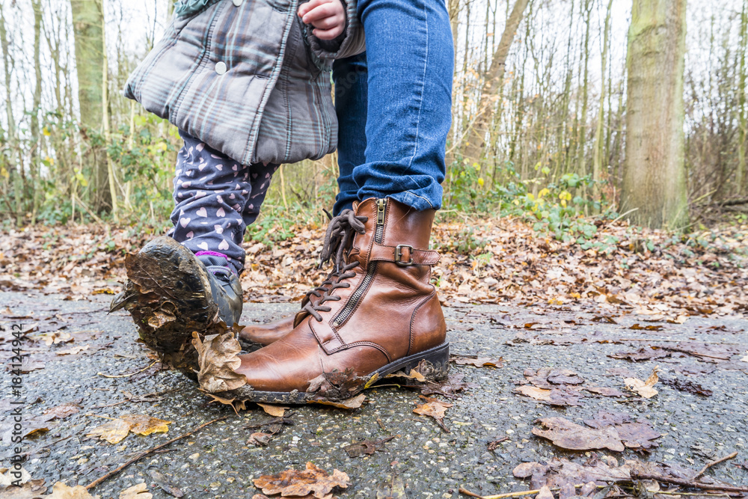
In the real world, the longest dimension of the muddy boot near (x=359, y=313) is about 29.6 cm.
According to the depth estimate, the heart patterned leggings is 73.4 cm from the camera.
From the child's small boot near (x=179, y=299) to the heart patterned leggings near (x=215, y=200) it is 22.7 cm.
